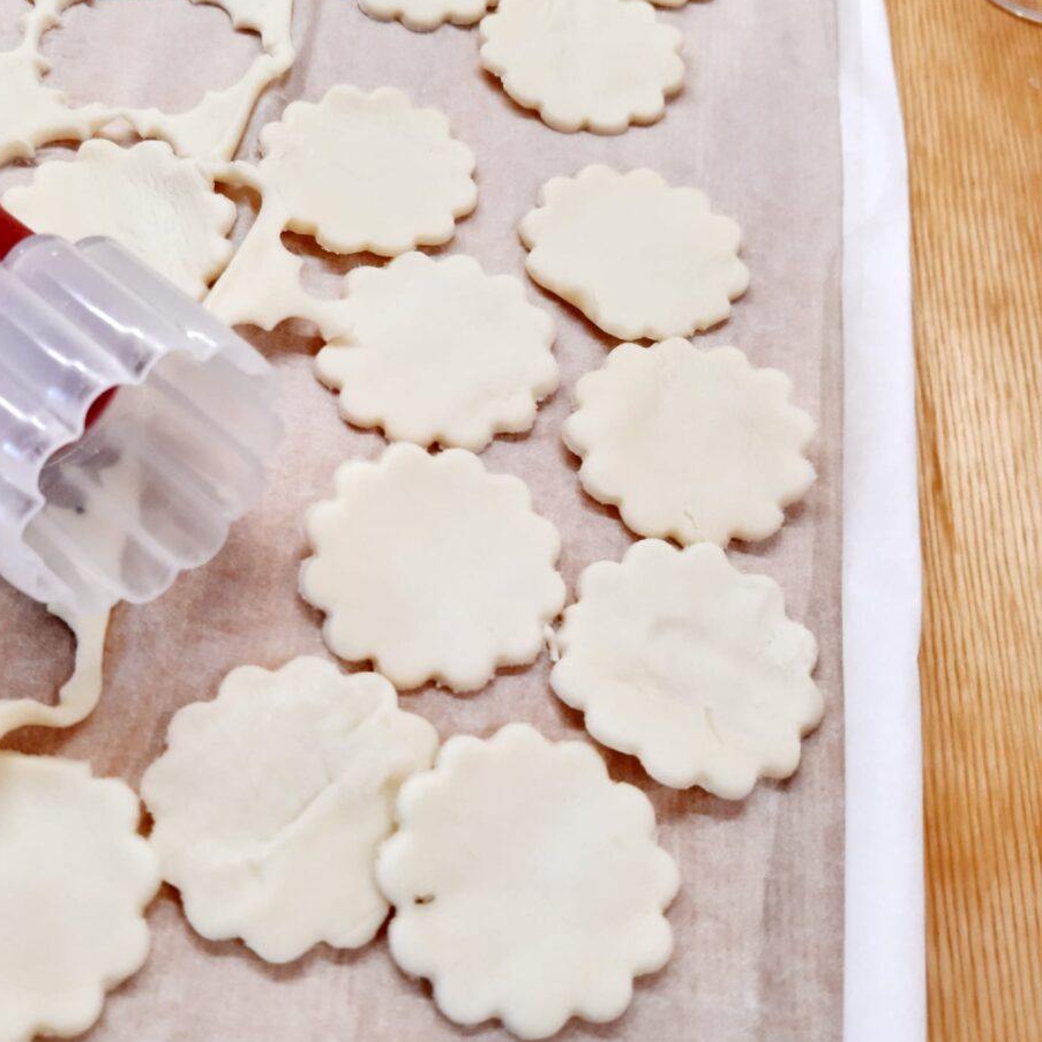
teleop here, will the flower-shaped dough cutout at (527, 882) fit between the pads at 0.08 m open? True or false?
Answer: true
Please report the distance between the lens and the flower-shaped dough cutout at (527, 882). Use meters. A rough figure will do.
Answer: 0.39 m
